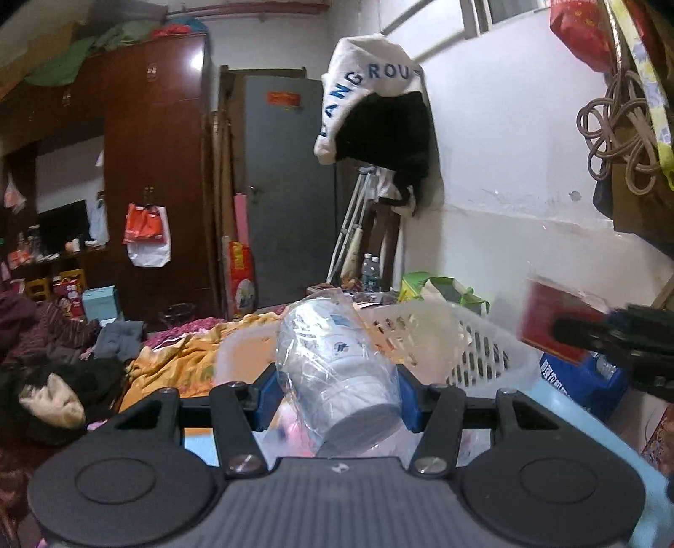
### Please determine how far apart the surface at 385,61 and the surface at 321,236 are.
1683 mm

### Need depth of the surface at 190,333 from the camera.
1101 mm

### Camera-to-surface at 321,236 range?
2622 mm

